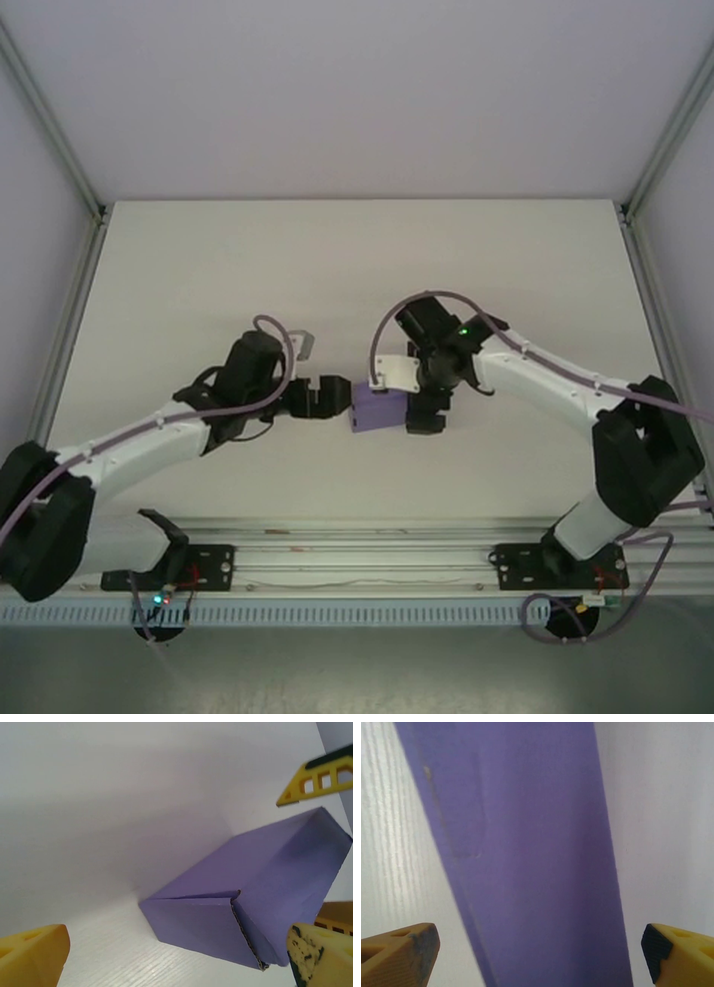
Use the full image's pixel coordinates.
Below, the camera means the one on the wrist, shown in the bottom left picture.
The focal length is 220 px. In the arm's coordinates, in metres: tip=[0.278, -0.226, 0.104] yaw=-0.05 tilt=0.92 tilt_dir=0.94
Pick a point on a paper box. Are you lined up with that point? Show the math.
Paper box: at (249, 898)
Where the gripper would land if it went straight down: (109, 924)
Offset right in the picture: about 0.031 m
Offset up in the picture: about 0.016 m
Picture right, in the arm's axes = (cos(yaw), sin(yaw)) = (cos(-0.05), sin(-0.05)) = (0.999, -0.050)
Picture up, in the arm's axes = (-sin(yaw), cos(yaw)) = (0.050, 0.999)
Move = offset right * picture right + offset up * picture up = 0.031 * (0.999, -0.050) + 0.016 * (0.050, 0.999) = (0.032, 0.014) m
New position = tip + move = (0.278, -0.226) + (0.032, 0.014) = (0.310, -0.212) m
Distance to move = sqrt(0.032^2 + 0.014^2) = 0.035 m
Lined up (within 0.02 m)? 0.035 >= 0.02, so no
